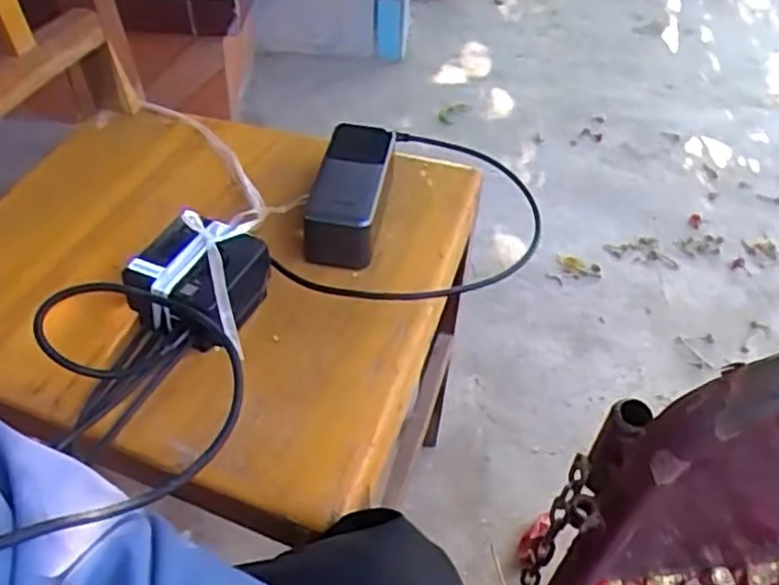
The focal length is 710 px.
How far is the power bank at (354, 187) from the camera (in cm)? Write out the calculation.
Opposite edges: (364, 125), (329, 266)
True span ≈ 12.4 cm
Apparent span = sqrt((364 - 329)^2 + (266 - 125)^2) = 145 px
Distance = focal length * true span / apparent span = 710 * 12.4 / 145 = 60.7 cm
